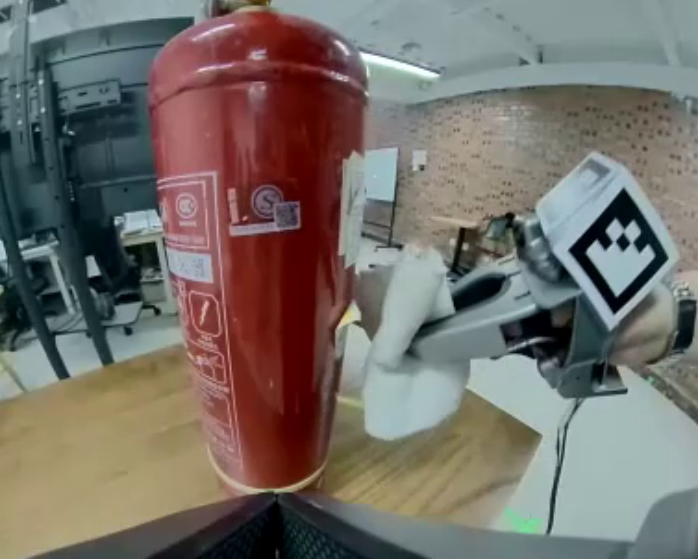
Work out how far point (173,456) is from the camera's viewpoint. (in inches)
~10.1 inches.
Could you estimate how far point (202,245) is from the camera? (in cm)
~12.7 centimetres.
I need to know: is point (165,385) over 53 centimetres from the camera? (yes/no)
No.
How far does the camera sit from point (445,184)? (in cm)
~408.9 centimetres.
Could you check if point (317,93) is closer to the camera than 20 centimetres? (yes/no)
Yes.
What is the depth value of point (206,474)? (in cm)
~24.5 centimetres.
